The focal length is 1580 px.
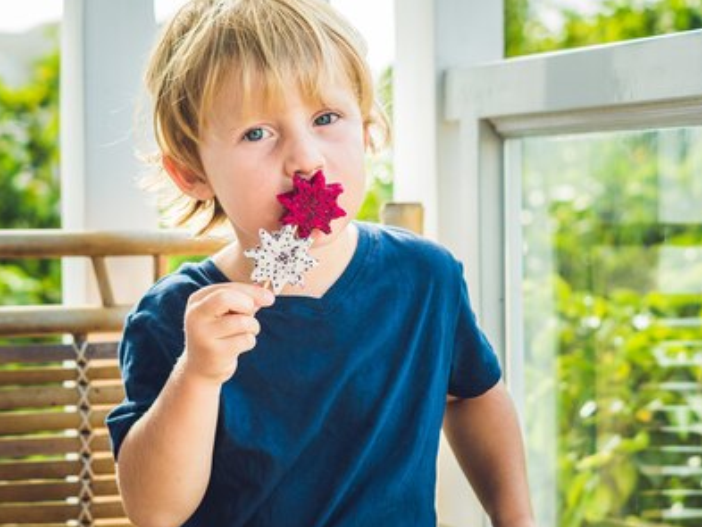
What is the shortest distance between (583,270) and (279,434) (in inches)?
18.8

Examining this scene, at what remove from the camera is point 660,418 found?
1.52m

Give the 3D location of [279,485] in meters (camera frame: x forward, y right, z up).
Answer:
(1.25, -0.06, -0.18)

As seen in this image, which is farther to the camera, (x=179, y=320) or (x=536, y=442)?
(x=536, y=442)

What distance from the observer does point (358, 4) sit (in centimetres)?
232

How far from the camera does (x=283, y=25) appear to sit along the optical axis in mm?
1212

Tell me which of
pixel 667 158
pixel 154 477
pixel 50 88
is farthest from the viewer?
pixel 50 88

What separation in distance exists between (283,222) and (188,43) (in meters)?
0.17

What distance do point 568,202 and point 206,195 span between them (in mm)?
463

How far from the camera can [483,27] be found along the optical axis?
5.68 ft

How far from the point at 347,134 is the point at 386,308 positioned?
17 centimetres

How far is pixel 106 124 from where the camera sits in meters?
1.68

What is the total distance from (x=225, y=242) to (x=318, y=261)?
1.01 feet

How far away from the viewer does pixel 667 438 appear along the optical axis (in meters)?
1.51

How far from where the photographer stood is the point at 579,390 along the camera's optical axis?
163 cm

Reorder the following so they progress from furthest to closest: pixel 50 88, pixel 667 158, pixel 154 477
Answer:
pixel 50 88 > pixel 667 158 > pixel 154 477

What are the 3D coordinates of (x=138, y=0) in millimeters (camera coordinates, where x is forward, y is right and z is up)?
(1691, -226, 279)

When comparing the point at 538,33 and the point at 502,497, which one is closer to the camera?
the point at 502,497

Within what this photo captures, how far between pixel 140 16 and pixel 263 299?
68 cm

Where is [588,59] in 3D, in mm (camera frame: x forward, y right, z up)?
(1486, 224, 192)

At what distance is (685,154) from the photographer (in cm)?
143

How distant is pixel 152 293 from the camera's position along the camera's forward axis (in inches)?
51.8

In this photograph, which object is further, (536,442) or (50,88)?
(50,88)
